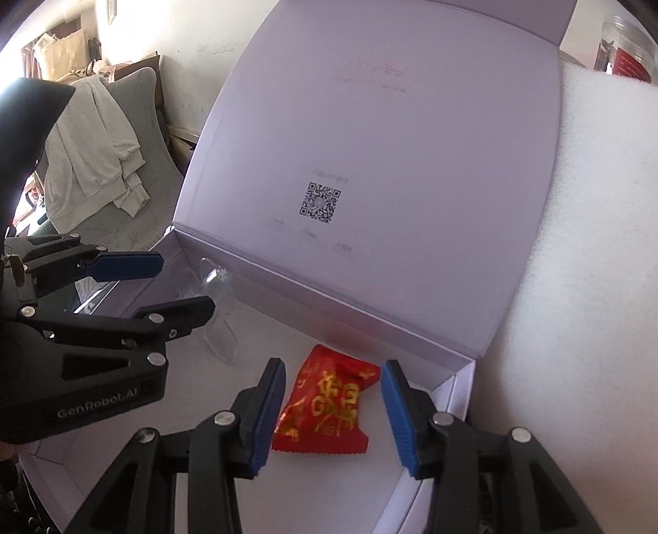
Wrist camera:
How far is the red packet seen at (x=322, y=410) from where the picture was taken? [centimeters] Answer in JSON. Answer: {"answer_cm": 12.4}
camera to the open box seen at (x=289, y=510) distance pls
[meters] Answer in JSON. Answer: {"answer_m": 0.111}
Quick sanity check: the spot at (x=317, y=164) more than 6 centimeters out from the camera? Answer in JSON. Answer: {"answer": true}
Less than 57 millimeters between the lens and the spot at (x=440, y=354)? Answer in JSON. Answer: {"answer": false}
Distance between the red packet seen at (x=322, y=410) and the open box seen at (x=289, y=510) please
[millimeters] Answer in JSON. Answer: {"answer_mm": 71}
